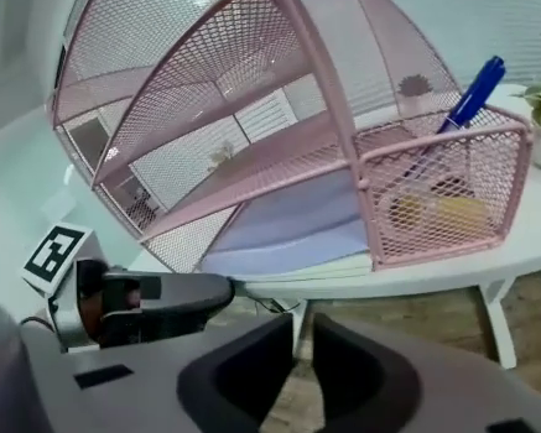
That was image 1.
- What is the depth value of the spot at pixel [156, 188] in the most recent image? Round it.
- 119 cm
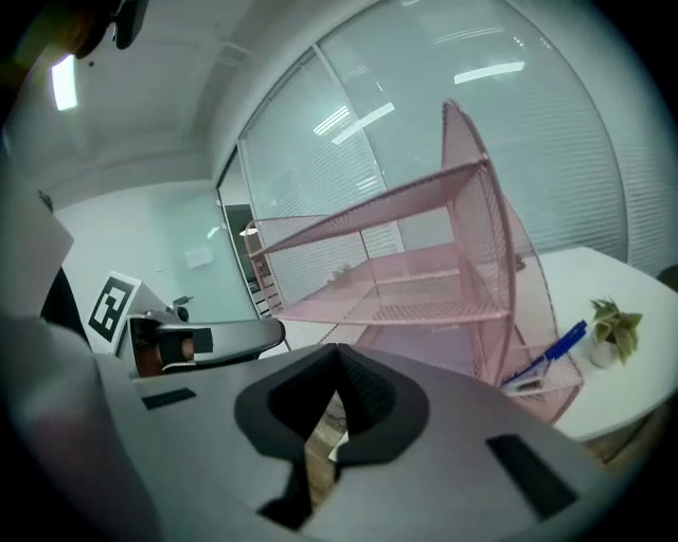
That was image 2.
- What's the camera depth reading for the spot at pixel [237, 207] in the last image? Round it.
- 227 cm
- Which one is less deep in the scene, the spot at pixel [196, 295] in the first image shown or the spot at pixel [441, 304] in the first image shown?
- The spot at pixel [196, 295] in the first image shown
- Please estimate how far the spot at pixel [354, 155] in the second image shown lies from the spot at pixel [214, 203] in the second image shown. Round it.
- 206 cm
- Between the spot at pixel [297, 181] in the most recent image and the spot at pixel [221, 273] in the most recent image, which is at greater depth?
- The spot at pixel [221, 273] in the most recent image
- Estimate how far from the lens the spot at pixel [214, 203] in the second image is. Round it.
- 173 cm
